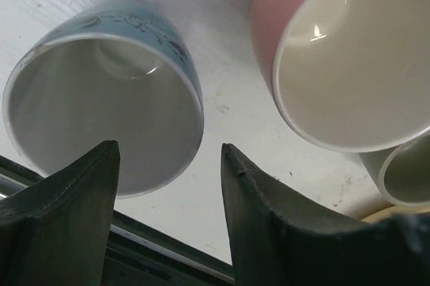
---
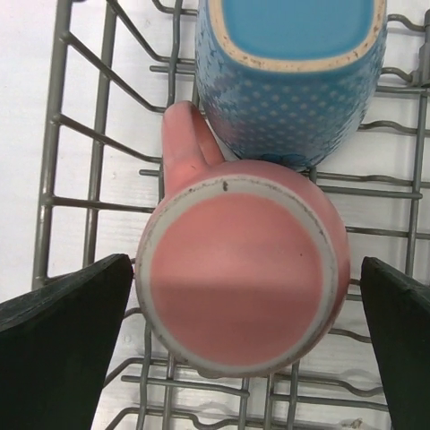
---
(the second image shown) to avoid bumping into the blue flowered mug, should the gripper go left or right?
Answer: Left.
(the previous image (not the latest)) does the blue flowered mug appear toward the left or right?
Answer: Left.
